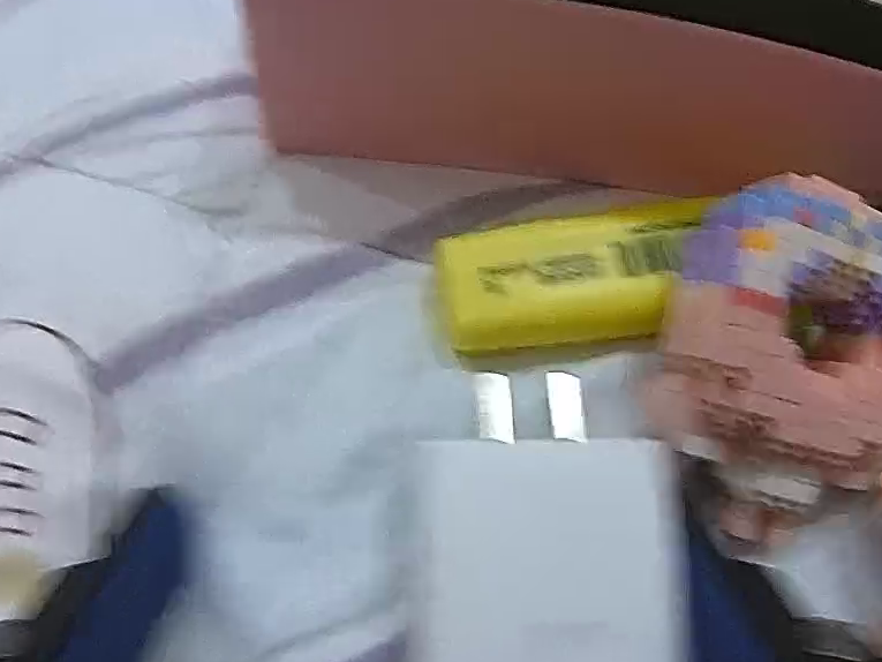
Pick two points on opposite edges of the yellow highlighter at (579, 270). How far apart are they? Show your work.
Real size ≈ 2.6 cm
Opposite edges: (570, 215), (592, 350)
Apparent size = √((592 − 570)² + (350 − 215)²) = 137 px
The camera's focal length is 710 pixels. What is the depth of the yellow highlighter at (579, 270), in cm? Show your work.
Distance from the camera = focal length × real size / apparent size = 710 × 2.6 / 137 = 13.5 cm
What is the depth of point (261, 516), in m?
0.11
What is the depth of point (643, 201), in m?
0.15
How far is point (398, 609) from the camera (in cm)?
10.5
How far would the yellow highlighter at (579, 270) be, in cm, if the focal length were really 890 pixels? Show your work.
Distance from the camera = focal length × real size / apparent size = 890 × 2.6 / 137 = 16.9 cm
